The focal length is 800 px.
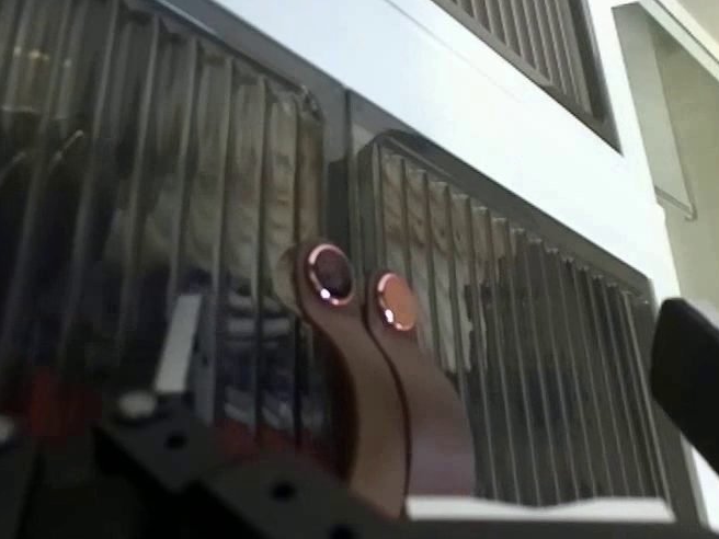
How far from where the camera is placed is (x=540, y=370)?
0.908 ft

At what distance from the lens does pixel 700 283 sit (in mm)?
1421

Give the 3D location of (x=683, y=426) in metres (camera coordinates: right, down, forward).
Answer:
(0.060, 0.029, 0.160)

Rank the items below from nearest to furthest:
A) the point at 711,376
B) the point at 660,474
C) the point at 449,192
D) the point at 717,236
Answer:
the point at 711,376 < the point at 449,192 < the point at 660,474 < the point at 717,236

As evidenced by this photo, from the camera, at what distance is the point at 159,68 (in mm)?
185

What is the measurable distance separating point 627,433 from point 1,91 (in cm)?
24.9

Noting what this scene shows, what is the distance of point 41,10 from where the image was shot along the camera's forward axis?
0.164 meters

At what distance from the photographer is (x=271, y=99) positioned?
0.213 m

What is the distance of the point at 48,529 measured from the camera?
0.106 metres

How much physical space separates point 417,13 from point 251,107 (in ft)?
0.363

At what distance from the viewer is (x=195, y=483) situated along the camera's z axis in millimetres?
95

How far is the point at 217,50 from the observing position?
20.2cm

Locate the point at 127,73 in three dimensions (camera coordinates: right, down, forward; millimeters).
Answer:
(-53, -45, 177)

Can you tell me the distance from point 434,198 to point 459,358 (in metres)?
0.052

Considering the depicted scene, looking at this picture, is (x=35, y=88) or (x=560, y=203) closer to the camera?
(x=35, y=88)

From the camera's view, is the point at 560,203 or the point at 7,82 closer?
the point at 7,82

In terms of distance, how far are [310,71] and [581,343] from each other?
0.478 feet

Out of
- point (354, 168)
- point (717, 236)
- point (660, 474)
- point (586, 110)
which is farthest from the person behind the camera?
point (717, 236)

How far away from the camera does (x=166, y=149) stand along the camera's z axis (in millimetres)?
179

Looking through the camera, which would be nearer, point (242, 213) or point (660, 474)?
point (242, 213)

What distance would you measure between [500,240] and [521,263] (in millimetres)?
12

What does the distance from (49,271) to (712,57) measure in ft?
4.780

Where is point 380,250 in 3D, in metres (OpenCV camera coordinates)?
(0.006, -0.006, 0.229)
